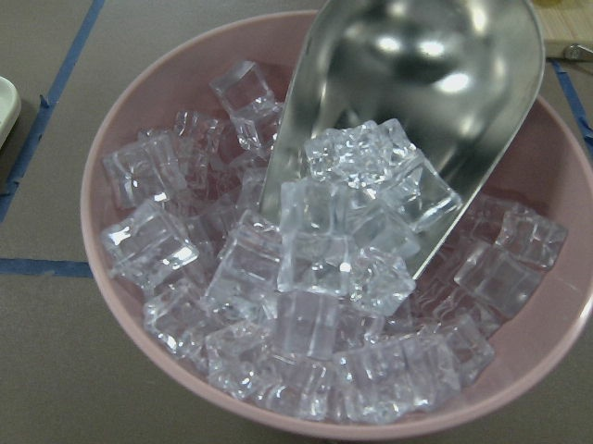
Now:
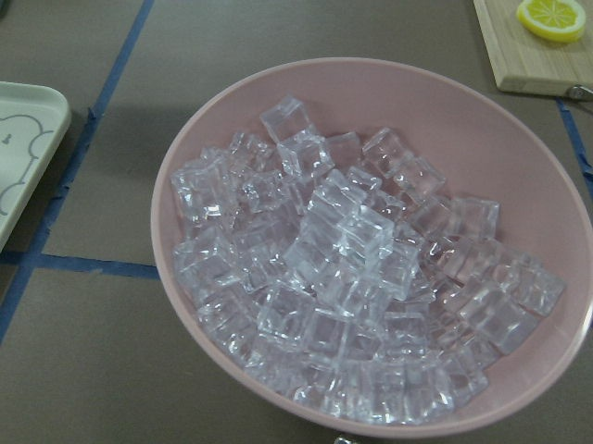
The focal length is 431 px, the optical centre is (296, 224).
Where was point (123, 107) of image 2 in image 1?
[79, 93]
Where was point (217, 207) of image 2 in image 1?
[164, 194]
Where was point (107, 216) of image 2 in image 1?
[61, 212]
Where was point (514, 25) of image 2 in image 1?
out of view
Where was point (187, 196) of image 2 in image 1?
[127, 184]
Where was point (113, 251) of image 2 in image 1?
[66, 249]
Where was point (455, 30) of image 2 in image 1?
out of view
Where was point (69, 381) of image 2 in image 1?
[16, 398]
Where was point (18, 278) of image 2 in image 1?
out of view
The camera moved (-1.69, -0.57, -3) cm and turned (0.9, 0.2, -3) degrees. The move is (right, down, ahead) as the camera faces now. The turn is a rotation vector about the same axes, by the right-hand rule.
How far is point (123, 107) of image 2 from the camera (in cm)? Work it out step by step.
Same point in image 1: (79, 93)
Lens distortion: small
Without the rotation = (79, 93) rotated by (-0.9, -0.2, 3) degrees = (85, 89)
Parallax in x = 85 - 123 = -38 px
Pixels from centre = 85 - 296 = -211 px
Depth = (focal length × move right - pixels from centre × move ahead) / parallax = (431 × (-1.69) - (-211) × (-3)) / (-38) = (-728.39 - 633) / (-38) = -1361.39 / (-38) = 35.8 cm
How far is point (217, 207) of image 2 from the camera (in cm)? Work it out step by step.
Same point in image 1: (164, 194)
Lens distortion: small
Without the rotation = (164, 194) rotated by (-0.9, -0.2, 3) degrees = (164, 194)
Parallax in x = 164 - 217 = -53 px
Pixels from centre = 164 - 296 = -132 px
Depth = (focal length × move right - pixels from centre × move ahead) / parallax = (431 × (-1.69) - (-132) × (-3)) / (-53) = (-728.39 - 396) / (-53) = -1124.39 / (-53) = 21.2 cm
